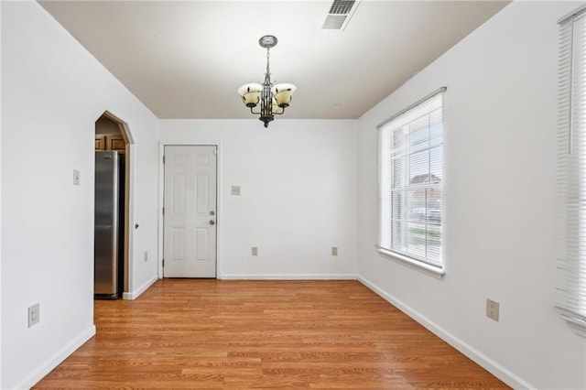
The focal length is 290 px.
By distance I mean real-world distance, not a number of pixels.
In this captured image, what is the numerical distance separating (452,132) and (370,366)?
77.3 inches

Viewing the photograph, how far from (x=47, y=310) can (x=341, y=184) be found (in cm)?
369

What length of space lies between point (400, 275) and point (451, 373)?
50.5 inches

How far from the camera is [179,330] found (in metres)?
2.66

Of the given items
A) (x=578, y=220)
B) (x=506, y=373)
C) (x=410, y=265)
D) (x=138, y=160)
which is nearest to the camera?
(x=578, y=220)

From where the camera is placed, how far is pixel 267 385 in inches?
74.1

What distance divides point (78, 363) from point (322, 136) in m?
3.84

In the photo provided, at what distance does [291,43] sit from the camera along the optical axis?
2328 millimetres

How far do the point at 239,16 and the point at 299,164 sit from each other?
2720 millimetres

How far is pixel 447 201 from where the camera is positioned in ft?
8.23

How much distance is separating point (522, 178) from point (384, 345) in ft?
5.36

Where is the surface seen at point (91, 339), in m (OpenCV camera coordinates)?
(-1.73, 1.24, 2.51)

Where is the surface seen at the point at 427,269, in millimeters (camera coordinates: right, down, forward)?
(1249, 695, 2715)

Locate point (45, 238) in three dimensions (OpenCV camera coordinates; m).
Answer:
(-1.69, 0.30, 1.99)

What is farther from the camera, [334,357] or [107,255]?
[107,255]

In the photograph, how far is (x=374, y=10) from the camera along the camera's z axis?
1.93 metres

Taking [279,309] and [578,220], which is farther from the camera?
[279,309]

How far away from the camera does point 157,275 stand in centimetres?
439

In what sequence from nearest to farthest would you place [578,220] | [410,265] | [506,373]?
1. [578,220]
2. [506,373]
3. [410,265]

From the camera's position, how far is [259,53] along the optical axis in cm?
247

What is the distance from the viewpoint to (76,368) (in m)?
2.07

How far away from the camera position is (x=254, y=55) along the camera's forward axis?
8.23 ft
